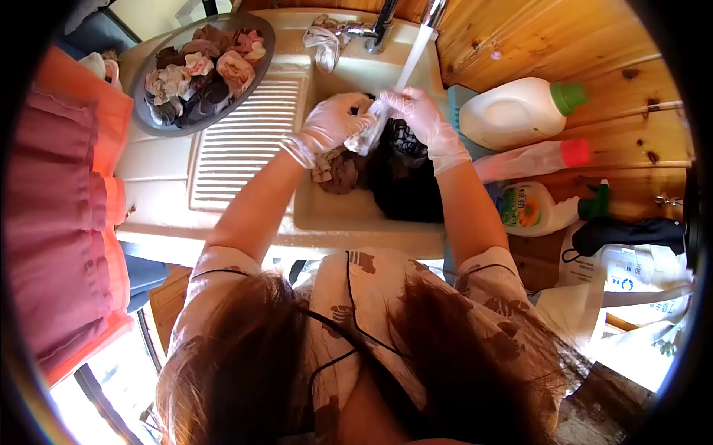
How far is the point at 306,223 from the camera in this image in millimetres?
617

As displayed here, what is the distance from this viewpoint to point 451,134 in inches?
11.59

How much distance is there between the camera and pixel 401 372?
14.1cm

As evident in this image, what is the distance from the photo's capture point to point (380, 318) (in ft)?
0.70

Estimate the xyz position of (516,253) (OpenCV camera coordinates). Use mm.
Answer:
(406, 87, 451)

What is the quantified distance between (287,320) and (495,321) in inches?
7.93

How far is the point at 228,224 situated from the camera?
10.69 inches

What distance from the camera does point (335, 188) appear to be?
61.2 centimetres

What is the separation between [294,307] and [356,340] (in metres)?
0.06

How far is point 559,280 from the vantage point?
0.29 m

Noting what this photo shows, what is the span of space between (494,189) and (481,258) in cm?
25.5

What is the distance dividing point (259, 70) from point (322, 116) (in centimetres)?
17.3

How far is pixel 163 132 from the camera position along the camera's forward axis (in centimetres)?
30.7

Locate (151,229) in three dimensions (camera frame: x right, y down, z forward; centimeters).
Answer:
(-44.9, 2.6, 36.3)

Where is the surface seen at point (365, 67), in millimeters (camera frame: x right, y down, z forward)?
(36, -382, 488)

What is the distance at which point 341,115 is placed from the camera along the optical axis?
32.2 cm
